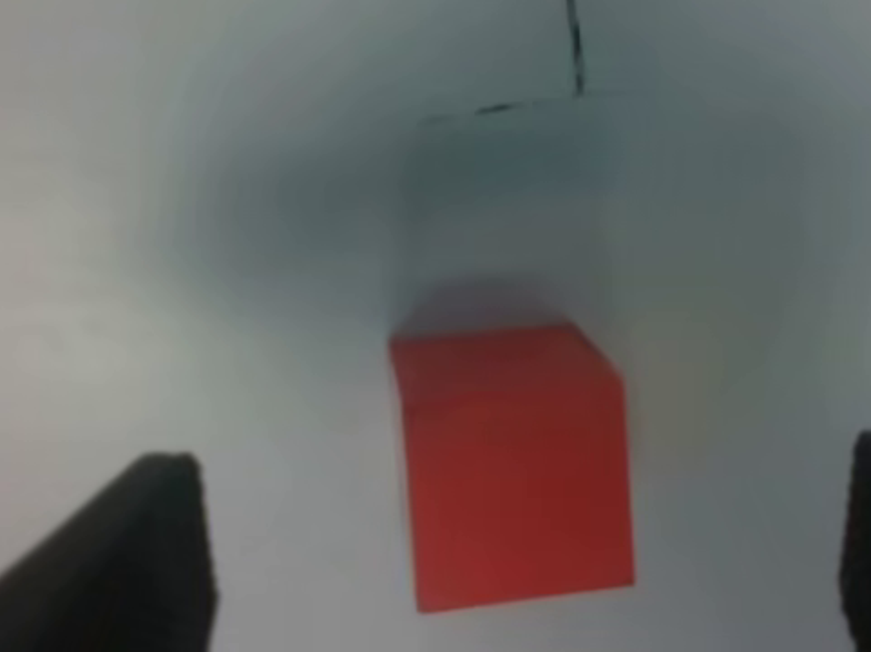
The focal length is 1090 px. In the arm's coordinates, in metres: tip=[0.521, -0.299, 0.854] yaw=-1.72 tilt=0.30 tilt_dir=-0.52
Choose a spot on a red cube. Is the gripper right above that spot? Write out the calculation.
Red cube: at (516, 460)
Where the gripper would land: (434, 311)
Gap right in the image ~ 0.011 m
Gap up in the image ~ -0.020 m
Image right, in the arm's axes = (cos(yaw), sin(yaw)) = (cos(-1.72), sin(-1.72)) = (-0.149, -0.989)
Image up, in the arm's axes = (-sin(yaw), cos(yaw)) = (0.989, -0.149)
Move = gap right * image right + gap up * image up = 0.011 * (-0.149, -0.989) + (-0.020) * (0.989, -0.149) = (-0.021, -0.008) m
New position = tip + move = (0.521, -0.299) + (-0.021, -0.008) = (0.500, -0.307) m
Distance to move = sqrt((-0.021)**2 + (-0.008)**2) = 0.022 m
Lined up (within 0.02 m)? 0.022 >= 0.02, so no
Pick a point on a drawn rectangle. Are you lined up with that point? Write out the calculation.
Drawn rectangle: at (573, 82)
Where the gripper would land: (434, 311)
Gap right in the image ~ 0.029 m
Gap up in the image ~ 0.048 m
Image right, in the arm's axes = (cos(yaw), sin(yaw)) = (cos(-1.72), sin(-1.72)) = (-0.149, -0.989)
Image up, in the arm's axes = (-sin(yaw), cos(yaw)) = (0.989, -0.149)
Move = gap right * image right + gap up * image up = 0.029 * (-0.149, -0.989) + 0.048 * (0.989, -0.149) = (0.043, -0.036) m
New position = tip + move = (0.521, -0.299) + (0.043, -0.036) = (0.564, -0.335) m
Distance to move = sqrt(0.043**2 + (-0.036)**2) = 0.056 m
Lined up (within 0.02 m)? 0.056 >= 0.02, so no
